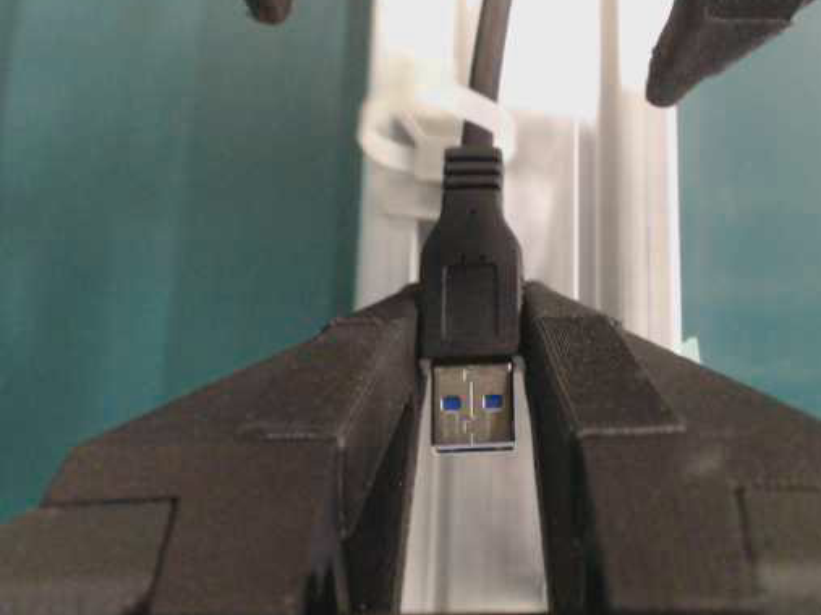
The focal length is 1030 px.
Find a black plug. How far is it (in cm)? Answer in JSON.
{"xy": [473, 253], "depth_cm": 15.9}
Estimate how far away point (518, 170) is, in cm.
20.6
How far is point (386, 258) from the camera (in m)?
0.197
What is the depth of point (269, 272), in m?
0.221
